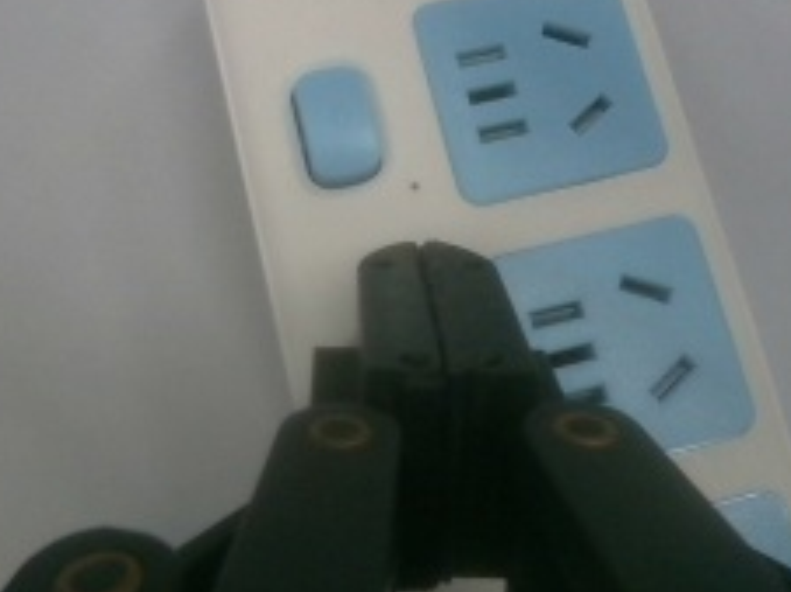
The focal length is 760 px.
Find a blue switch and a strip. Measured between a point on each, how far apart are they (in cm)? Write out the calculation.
Blue switch: pixel (337, 127), depth ≈ 11.5 cm
Strip: pixel (400, 8), depth ≈ 12.0 cm
Offset across the image ≈ 2.2 cm
Depth offset = 12.0 − 11.5 = 0.5 cm
Distance = √(offset across the image² + depth offset²) = √(2.2² + 0.5²) = 2.3 cm
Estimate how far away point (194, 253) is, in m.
0.142
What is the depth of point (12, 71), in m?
0.147
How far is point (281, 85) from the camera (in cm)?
11.8
